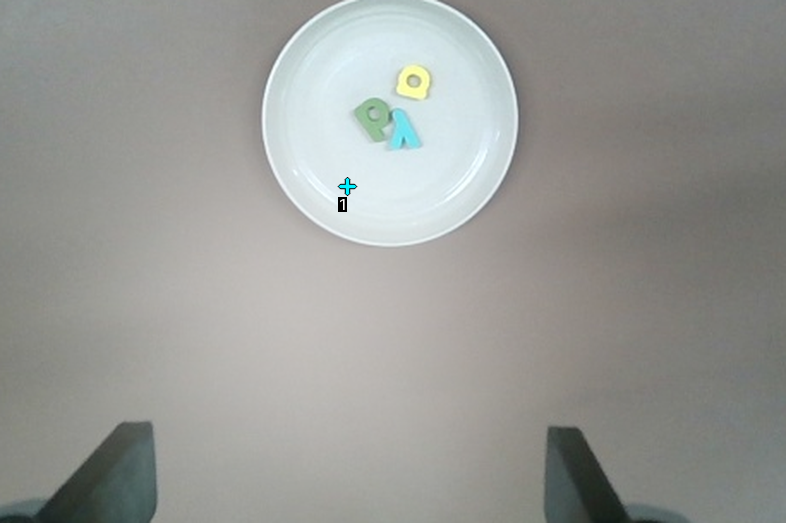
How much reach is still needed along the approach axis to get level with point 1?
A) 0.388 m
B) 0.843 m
A

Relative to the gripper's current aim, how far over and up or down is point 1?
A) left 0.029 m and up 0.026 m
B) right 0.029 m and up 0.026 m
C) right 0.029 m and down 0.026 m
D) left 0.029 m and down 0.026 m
A

